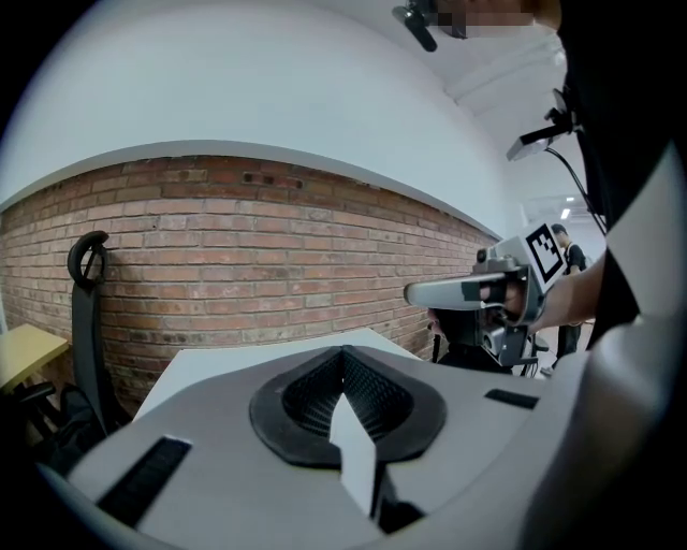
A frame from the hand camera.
> How far into the scene is point 415,176, counting from the camera? Tell me briefly.
Approximately 66.1 centimeters.
> Find the depth of the brick wall @ 268,257. Tell me briefly.
It's roughly 52.0 centimeters from the lens.
> Which one is closer up, point 399,257 or point 283,165? Tell me briefly.
Point 283,165 is closer.
> Estimate the distance that separates the brick wall @ 268,257 and point 399,257. Tell me briefly.
Around 61.5 centimeters.
> i need the depth for point 199,203
Tell me briefly.
Point 199,203 sits about 39.1 centimeters away.
> In this picture, how far from the camera is point 357,245? Tell me briefly.
68.2 centimeters or so.
